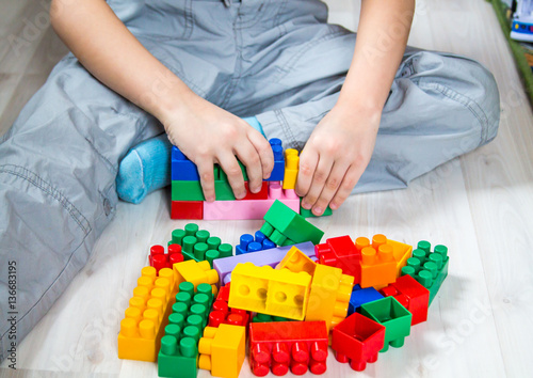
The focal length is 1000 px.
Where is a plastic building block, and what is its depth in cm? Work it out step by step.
Location: (257, 260)
Edges: (215, 269), (313, 246)
Size in the image = √((313 - 215)² + (269 - 246)²) = 101 px
Real size ≈ 8.9 cm
Distance from the camera = focal length × real size / size in the image = 1000 × 8.9 / 101 = 88.1 cm
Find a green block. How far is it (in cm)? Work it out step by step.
Location: (289, 225)
Edges: (264, 217), (321, 238)
Size in the image = √((321 - 264)² + (238 - 217)²) = 61 px
Real size ≈ 5.4 cm
Distance from the camera = focal length × real size / size in the image = 1000 × 5.4 / 61 = 88.5 cm
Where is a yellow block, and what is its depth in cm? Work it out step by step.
Location: (146, 316)
Edges: (133, 359), (161, 269)
Size in the image = √((161 - 133)² + (359 - 269)²) = 94 px
Real size ≈ 7.5 cm
Distance from the camera = focal length × real size / size in the image = 1000 × 7.5 / 94 = 79.8 cm
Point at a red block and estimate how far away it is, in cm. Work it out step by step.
Location: (357, 341)
Edges: (344, 362), (371, 319)
Size in the image = √((371 - 344)² + (362 - 319)²) = 51 px
Real size ≈ 4.0 cm
Distance from the camera = focal length × real size / size in the image = 1000 × 4.0 / 51 = 78.4 cm
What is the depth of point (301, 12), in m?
1.080
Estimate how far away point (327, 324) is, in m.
0.819
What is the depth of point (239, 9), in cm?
102.9
